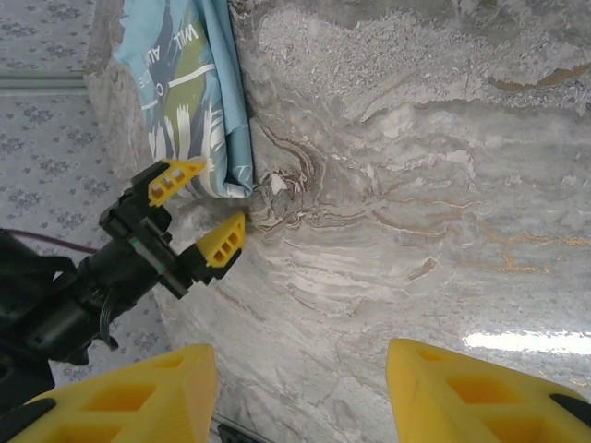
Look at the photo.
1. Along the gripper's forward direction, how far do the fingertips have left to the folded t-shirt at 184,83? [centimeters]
29.2 centimeters
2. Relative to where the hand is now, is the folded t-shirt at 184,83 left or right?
left
